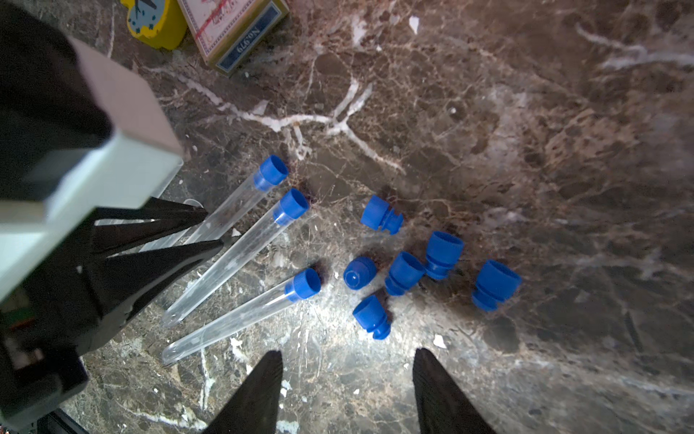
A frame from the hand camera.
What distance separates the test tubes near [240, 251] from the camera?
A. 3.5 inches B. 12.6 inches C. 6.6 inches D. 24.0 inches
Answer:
C
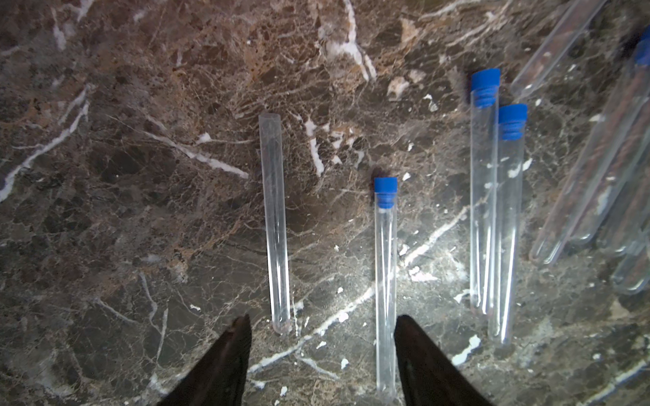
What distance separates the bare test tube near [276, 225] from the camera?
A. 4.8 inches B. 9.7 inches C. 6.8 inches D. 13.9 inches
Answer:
C
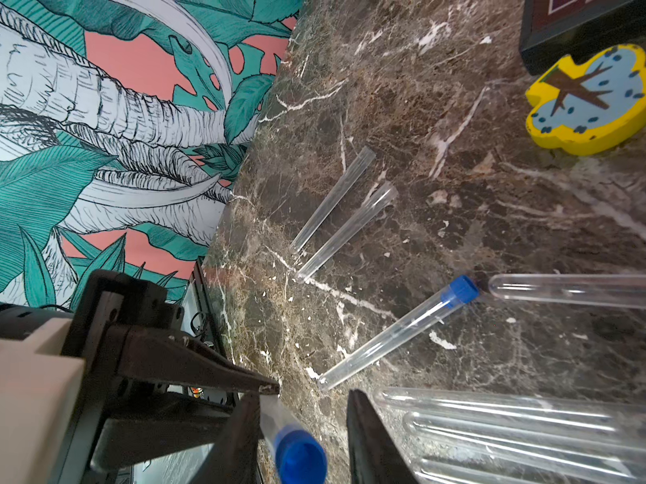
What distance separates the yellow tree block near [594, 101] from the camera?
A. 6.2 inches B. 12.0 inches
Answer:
A
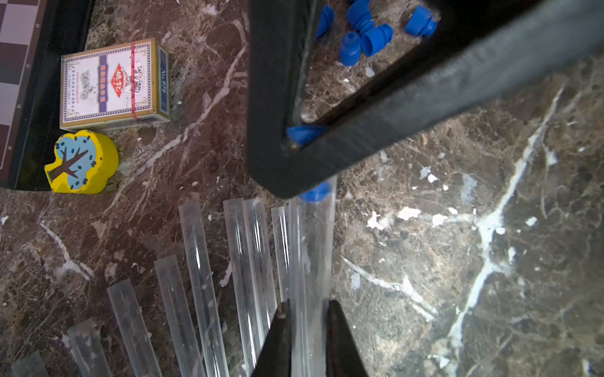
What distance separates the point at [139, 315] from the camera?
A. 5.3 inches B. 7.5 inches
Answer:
B
